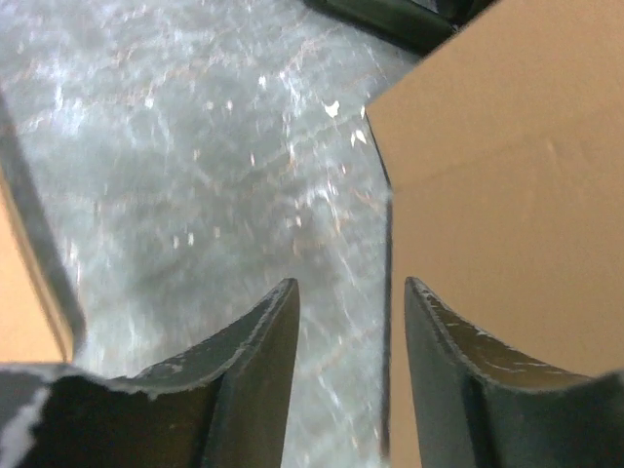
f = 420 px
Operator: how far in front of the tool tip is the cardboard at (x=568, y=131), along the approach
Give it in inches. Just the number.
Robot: 1.9
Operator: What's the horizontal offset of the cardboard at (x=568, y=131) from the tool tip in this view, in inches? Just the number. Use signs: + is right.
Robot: 3.2
